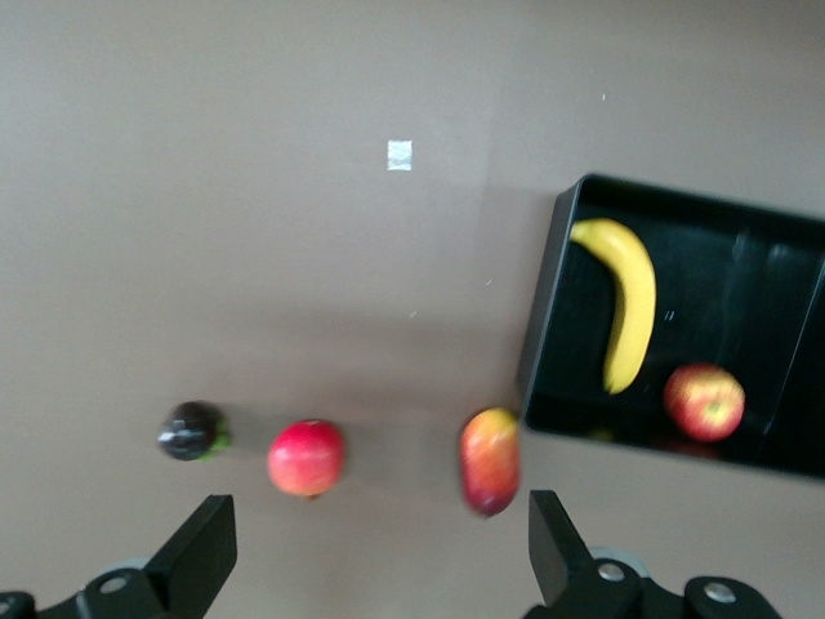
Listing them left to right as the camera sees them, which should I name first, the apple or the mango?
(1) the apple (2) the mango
(2) the mango
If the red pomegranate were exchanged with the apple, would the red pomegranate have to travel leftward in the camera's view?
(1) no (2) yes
(1) no
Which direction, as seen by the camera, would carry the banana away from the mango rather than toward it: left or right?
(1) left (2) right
(2) right
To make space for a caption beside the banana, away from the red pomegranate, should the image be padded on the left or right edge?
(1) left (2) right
(2) right
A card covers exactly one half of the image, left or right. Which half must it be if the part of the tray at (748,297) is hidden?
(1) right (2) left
(1) right
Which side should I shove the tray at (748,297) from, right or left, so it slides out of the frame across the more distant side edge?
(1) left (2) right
(2) right
